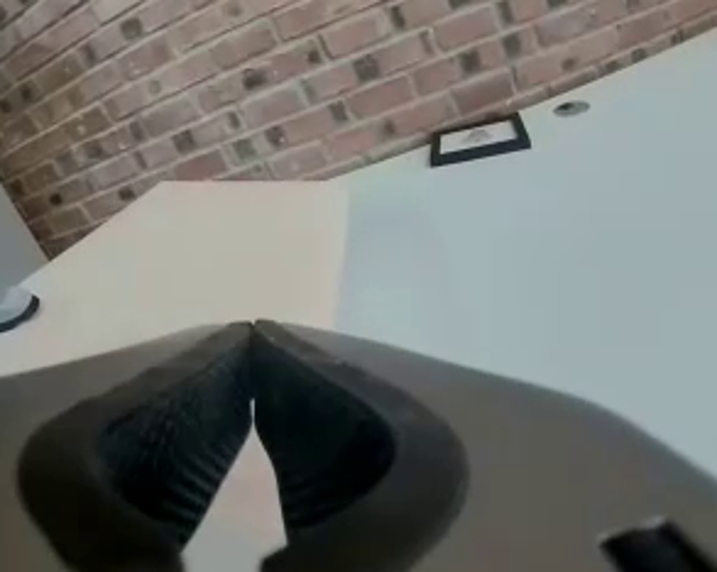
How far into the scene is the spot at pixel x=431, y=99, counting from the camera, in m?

0.616 metres

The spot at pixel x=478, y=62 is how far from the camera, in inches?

23.0 inches

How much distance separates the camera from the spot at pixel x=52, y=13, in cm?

39.6 centimetres

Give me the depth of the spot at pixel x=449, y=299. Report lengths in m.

0.404 metres

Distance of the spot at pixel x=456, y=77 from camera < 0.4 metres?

no

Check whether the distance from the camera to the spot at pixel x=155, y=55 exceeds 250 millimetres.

yes

